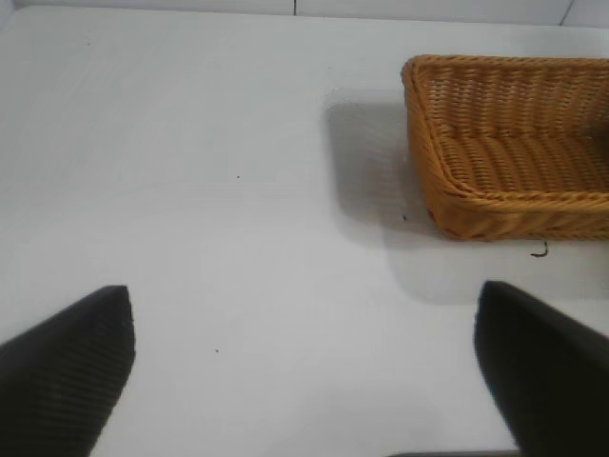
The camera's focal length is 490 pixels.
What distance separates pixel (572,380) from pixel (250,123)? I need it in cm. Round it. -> 49
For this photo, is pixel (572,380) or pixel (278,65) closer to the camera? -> pixel (572,380)
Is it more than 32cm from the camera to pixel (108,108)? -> Yes.
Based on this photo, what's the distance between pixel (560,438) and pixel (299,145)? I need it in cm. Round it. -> 45
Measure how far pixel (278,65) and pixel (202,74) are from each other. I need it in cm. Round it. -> 9
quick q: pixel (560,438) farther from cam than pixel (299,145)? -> No.
